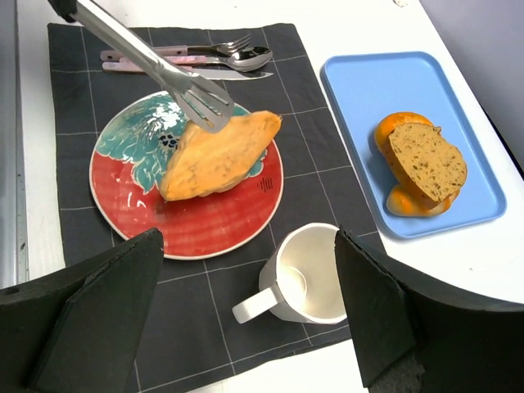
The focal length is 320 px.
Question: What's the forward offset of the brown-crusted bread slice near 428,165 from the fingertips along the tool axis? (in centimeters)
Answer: ~20.9 cm

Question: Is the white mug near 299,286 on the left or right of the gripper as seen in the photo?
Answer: right

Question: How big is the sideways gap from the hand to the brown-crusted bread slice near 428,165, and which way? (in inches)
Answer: right by 8.5 in

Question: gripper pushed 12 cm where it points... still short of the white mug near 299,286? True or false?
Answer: false

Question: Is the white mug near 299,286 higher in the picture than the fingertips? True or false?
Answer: false

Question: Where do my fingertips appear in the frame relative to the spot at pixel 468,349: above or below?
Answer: above

